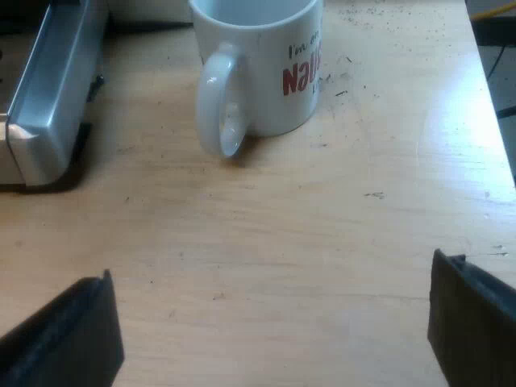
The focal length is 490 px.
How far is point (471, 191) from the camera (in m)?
0.318
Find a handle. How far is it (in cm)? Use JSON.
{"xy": [222, 121], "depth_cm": 29.9}
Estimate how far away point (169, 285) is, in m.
0.296
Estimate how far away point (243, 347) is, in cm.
27.3
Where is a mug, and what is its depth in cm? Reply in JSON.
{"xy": [259, 44], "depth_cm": 28.0}
